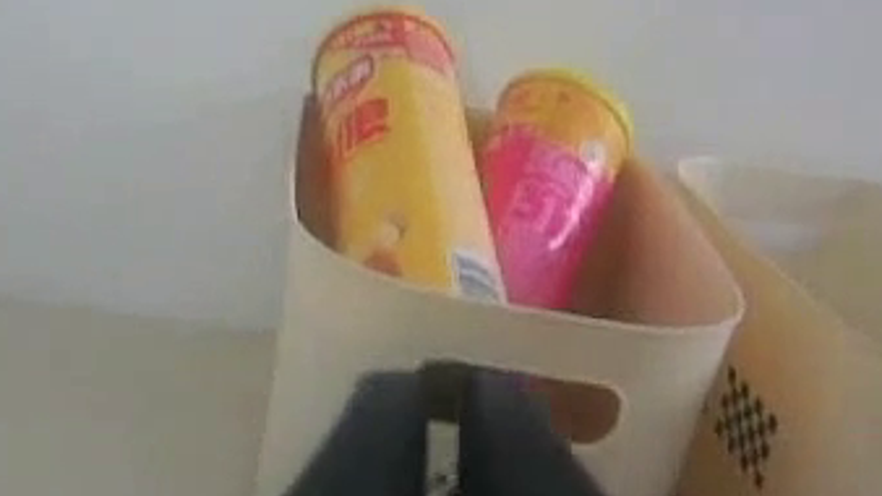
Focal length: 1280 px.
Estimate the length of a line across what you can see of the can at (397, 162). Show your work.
Actual size: about 6.1 cm
Edge pixels: (331, 176), (469, 147)
Size in the image = sqrt((469 - 331)^2 + (176 - 147)^2) = 141 px
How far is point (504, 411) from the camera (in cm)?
10.7
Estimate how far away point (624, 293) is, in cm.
59.7
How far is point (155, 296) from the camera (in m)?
0.676
